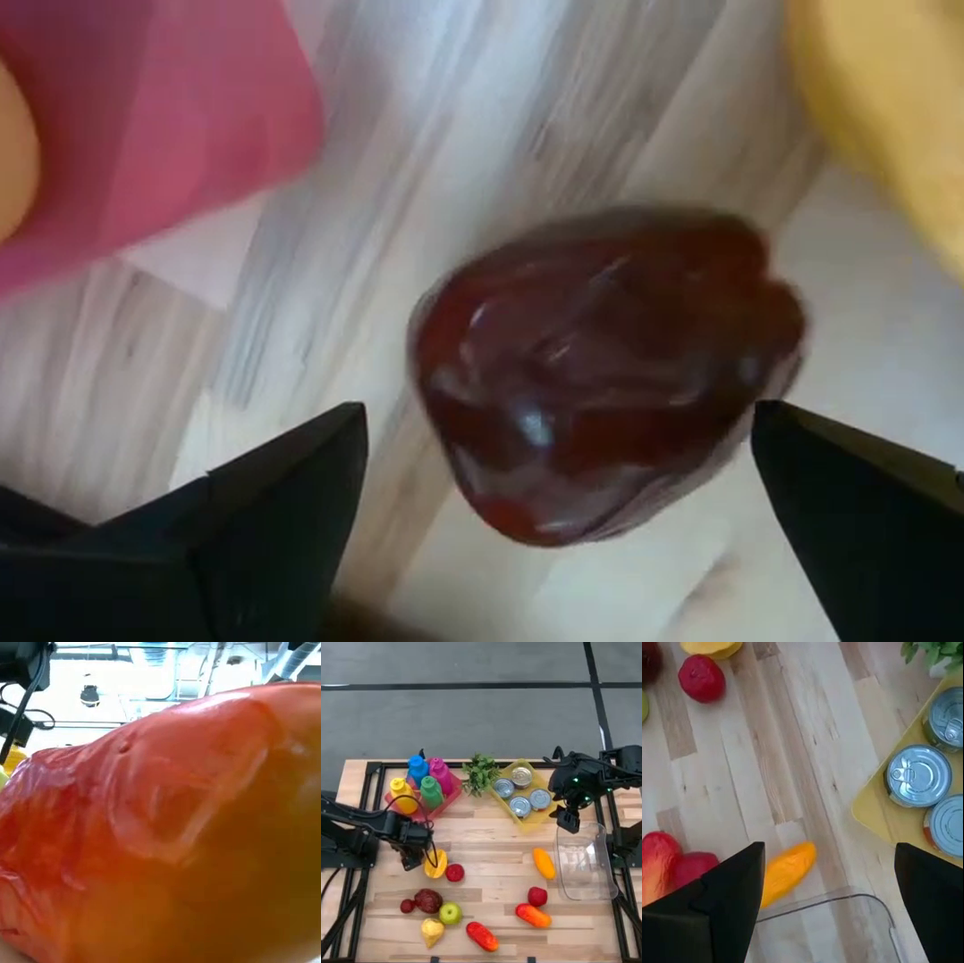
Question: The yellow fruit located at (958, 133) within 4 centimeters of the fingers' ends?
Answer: no

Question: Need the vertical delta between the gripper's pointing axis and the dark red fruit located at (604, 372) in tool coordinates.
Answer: 1.3 centimeters up

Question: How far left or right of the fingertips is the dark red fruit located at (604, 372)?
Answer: 0.6 centimeters to the right

